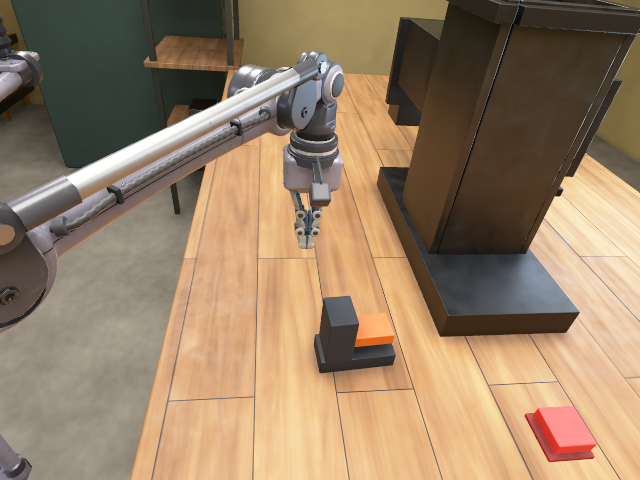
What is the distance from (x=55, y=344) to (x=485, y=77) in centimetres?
183.3

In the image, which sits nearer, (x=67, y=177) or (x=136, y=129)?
(x=67, y=177)

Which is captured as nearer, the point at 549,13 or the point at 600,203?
the point at 549,13

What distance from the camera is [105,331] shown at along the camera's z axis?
1.752 meters

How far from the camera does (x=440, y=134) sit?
2.641ft

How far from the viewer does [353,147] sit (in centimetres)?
139.3

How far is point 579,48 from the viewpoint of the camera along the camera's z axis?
629mm

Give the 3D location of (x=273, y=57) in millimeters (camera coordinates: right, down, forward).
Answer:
(-404, -1585, 3552)

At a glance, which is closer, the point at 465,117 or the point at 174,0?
the point at 465,117

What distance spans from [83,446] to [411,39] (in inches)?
63.60

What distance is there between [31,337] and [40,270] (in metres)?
1.838

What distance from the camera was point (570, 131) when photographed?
0.716m

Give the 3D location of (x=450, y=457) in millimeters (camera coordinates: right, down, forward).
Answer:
(188, 314, 590)

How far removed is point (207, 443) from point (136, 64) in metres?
2.451

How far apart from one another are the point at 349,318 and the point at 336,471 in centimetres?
20.9

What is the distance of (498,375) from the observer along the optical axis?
708mm

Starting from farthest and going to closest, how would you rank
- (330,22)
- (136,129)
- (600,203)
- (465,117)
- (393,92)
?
(330,22) > (136,129) > (600,203) > (393,92) > (465,117)

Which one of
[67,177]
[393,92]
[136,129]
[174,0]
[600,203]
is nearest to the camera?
[67,177]

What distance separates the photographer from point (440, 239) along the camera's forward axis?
842 mm

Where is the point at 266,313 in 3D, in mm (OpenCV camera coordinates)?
(-102, 140, 777)

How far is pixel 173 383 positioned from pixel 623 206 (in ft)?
4.314

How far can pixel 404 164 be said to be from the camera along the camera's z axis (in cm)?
132.2

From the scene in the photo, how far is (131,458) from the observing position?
1.359m
